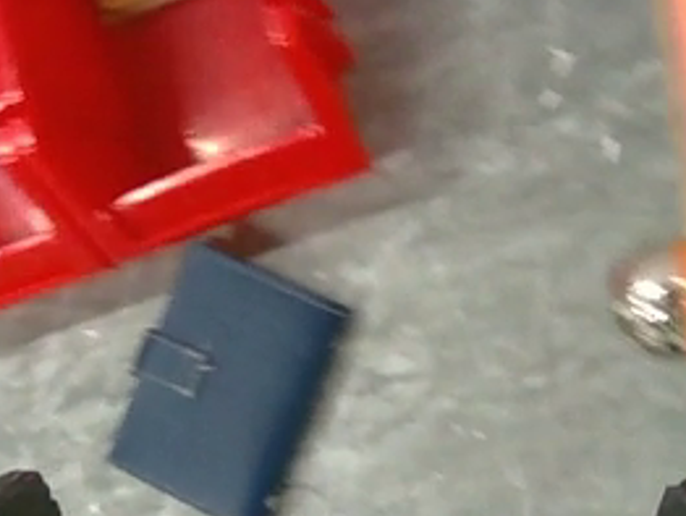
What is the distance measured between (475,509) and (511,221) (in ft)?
0.387

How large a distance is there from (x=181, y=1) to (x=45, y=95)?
8.7 centimetres

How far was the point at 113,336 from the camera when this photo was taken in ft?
1.563

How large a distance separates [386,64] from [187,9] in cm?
9.7

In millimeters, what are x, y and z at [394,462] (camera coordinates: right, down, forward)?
(21, 86, 425)

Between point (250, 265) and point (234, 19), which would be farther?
point (234, 19)

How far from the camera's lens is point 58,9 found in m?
0.451

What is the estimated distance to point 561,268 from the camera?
1.339 ft

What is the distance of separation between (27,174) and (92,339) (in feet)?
0.325

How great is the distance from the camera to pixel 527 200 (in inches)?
16.36

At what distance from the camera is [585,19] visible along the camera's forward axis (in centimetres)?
41.5

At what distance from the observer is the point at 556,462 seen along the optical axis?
401 mm

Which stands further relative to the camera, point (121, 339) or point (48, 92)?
point (121, 339)

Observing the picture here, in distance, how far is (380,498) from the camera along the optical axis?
16.74 inches

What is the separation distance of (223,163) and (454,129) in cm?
9.5

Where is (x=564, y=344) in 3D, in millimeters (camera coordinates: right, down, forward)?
(88, 35, 405)

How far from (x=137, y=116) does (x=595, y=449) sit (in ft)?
0.818

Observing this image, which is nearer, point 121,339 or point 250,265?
point 250,265

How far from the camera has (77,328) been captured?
1.586 ft

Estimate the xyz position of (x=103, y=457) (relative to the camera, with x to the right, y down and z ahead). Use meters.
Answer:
(-0.110, 0.092, 0.473)

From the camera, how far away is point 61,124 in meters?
0.424
